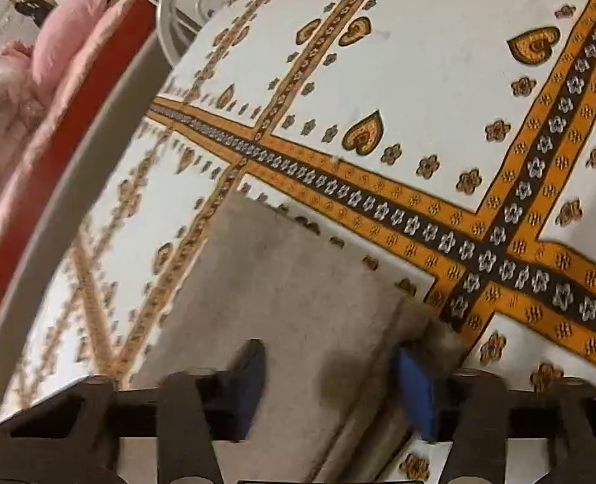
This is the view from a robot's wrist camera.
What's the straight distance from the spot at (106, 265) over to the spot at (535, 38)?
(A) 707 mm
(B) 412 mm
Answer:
B
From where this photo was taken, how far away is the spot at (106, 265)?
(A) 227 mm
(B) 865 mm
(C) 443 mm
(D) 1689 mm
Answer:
C
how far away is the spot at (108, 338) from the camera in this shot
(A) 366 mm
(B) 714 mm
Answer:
A
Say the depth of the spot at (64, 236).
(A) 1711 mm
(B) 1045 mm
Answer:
B
